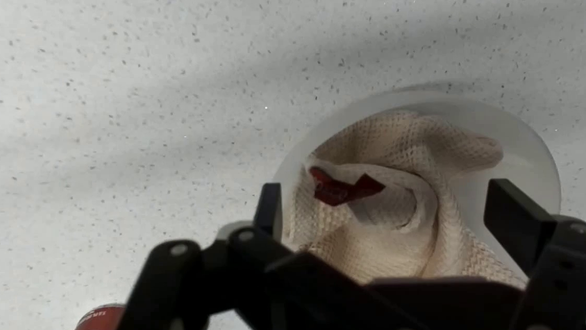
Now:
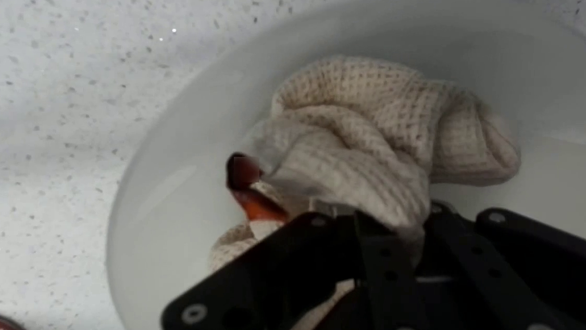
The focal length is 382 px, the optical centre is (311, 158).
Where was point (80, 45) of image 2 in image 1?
[209, 120]
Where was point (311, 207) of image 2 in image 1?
moved
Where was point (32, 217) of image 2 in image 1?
[165, 232]
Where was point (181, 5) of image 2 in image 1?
[271, 93]
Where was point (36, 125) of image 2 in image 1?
[177, 170]
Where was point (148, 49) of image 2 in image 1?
[249, 119]
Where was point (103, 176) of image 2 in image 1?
[214, 202]
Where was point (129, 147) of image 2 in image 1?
[232, 182]
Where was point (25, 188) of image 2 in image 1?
[163, 213]
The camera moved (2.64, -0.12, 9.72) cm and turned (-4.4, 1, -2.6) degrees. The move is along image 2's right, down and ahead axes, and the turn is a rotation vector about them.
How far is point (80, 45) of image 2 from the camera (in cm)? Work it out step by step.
Match in image 1: (209, 120)
Lens distortion: small
Without the rotation = (209, 120) rotated by (4.4, -1, 2.6) degrees = (203, 85)
Shift in x = 203 - 80 = 123 px
Pixels from centre = 203 - 311 = -108 px
Depth = (focal length × move right - pixels from centre × move ahead) / shift = (382 × 2.64 - (-108) × 9.72) / 123 = (1008.48 - (-1049.76)) / 123 = 2058.24 / 123 = 16.7 cm
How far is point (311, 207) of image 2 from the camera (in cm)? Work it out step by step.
Match in image 1: it moved, so can't triangulate
Estimated depth ≈ 14.1 cm
